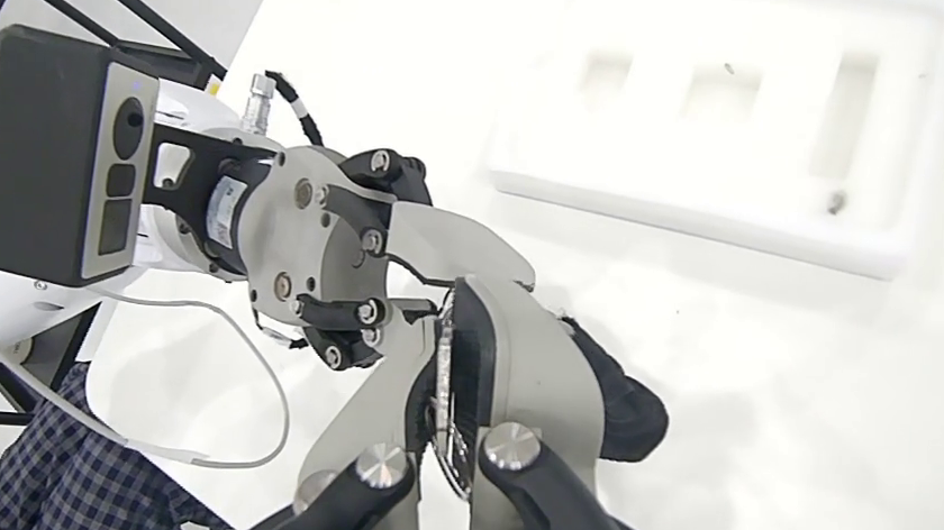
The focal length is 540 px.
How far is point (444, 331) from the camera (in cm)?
12.4
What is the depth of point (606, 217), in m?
0.438
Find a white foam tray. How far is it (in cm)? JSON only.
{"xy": [931, 116], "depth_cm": 33.1}
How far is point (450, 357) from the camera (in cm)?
12.3
